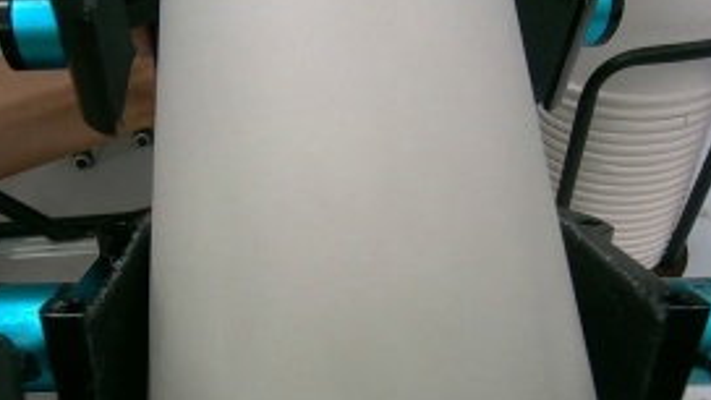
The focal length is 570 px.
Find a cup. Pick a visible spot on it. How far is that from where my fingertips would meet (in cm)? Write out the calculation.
Where the fingertips would meet: at (347, 309), depth ≈ 11.2 cm
Cup: at (364, 226), depth ≈ 7.2 cm
Forward = object depth - fingertip depth = 7.2 - 11.2 = -4.0 cm
Right of the fingertips ≈ -0.1 cm
Down from the fingertips ≈ -1.3 cm
Total distance = √(forward² + right² + down²) = √((-4.0)² + (-0.1)² + (-1.3)²) = 4.2 cm
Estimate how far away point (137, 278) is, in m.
0.091
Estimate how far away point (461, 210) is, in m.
0.074
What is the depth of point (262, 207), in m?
0.074
